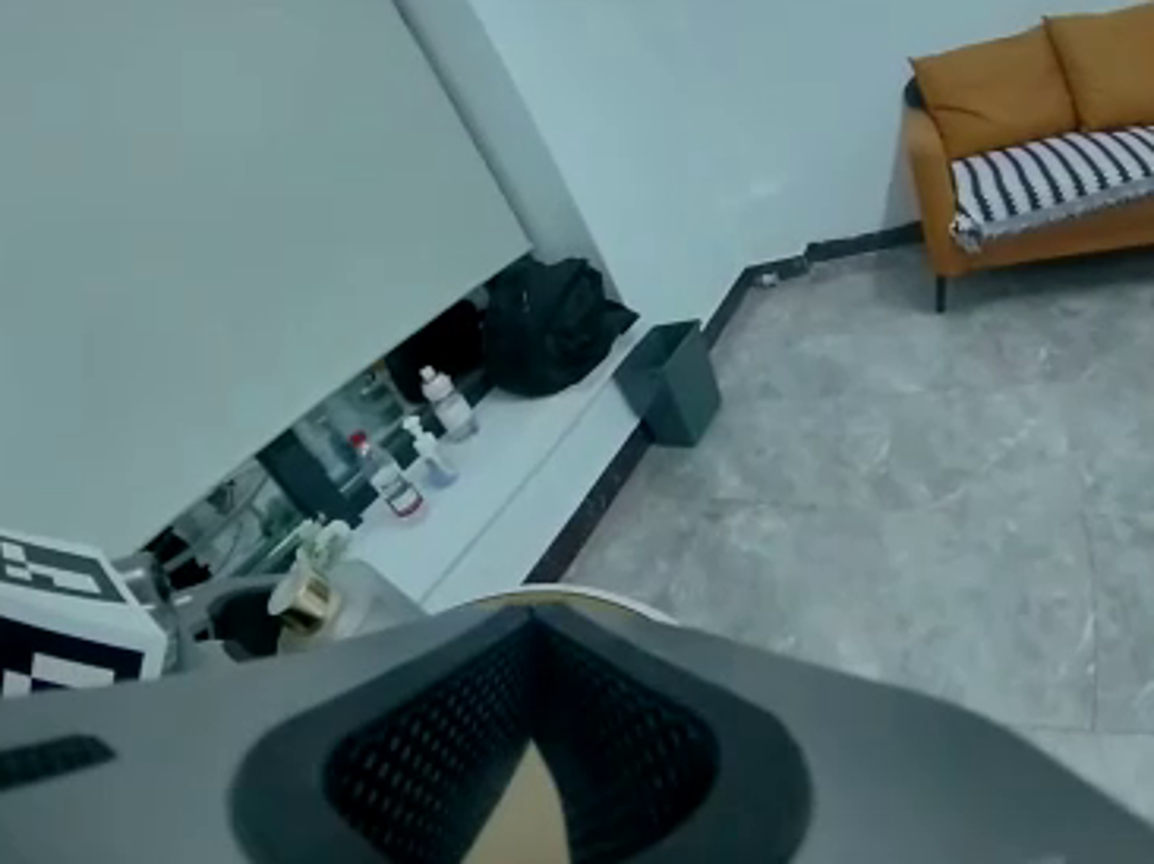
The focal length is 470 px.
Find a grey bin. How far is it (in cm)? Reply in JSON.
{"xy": [666, 376], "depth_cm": 125.5}
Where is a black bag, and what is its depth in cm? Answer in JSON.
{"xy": [553, 320], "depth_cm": 113.7}
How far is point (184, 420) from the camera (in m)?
0.801
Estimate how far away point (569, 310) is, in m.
1.149
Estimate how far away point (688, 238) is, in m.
1.722
